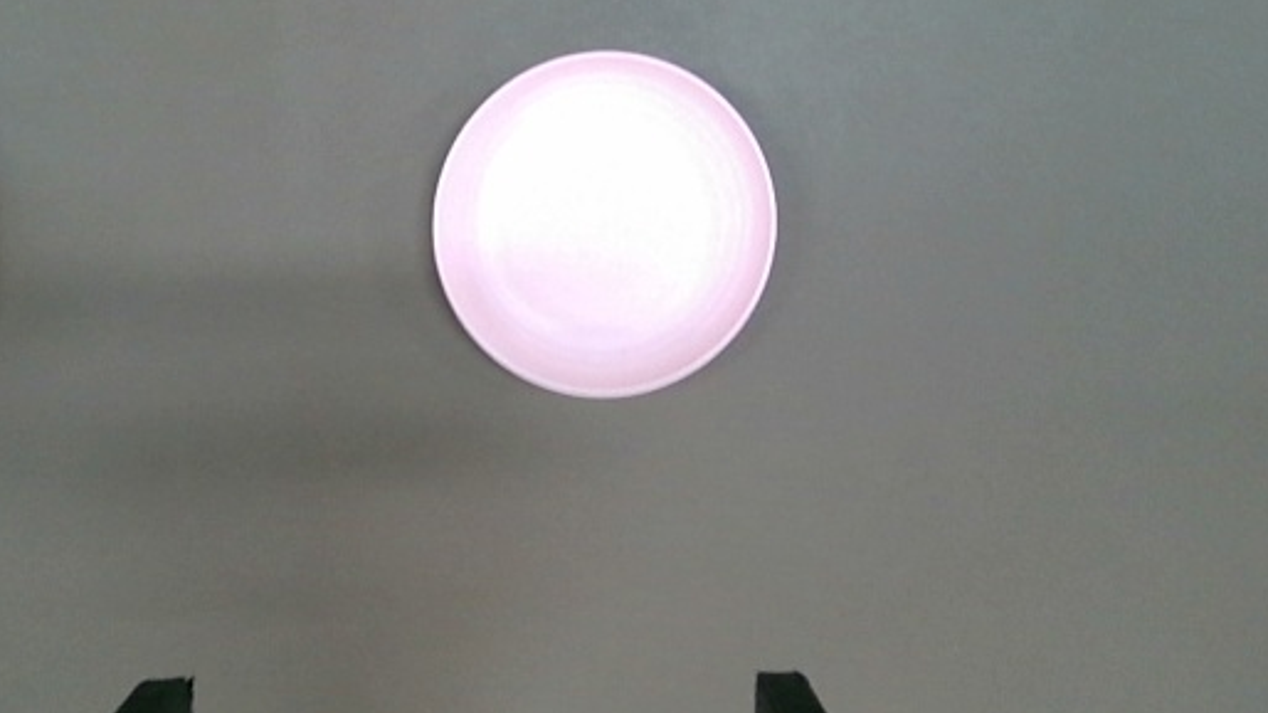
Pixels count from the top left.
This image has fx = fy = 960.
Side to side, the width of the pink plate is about 19.9 centimetres.
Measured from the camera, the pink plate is 56.6 centimetres away.
